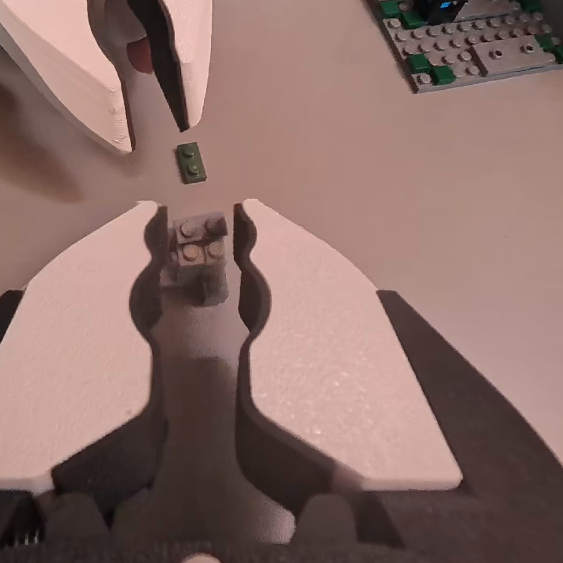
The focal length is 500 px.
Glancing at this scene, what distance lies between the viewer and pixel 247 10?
0.216 m

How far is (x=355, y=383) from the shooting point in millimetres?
80

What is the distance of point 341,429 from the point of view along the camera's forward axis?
0.074 meters

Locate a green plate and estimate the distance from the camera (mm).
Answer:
[190, 163], 180 mm

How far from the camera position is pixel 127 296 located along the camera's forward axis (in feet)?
0.295

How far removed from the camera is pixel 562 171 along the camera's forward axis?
8.87 inches

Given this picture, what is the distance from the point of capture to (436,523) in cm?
6.5

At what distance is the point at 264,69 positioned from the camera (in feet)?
0.681

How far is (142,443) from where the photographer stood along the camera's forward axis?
0.232ft
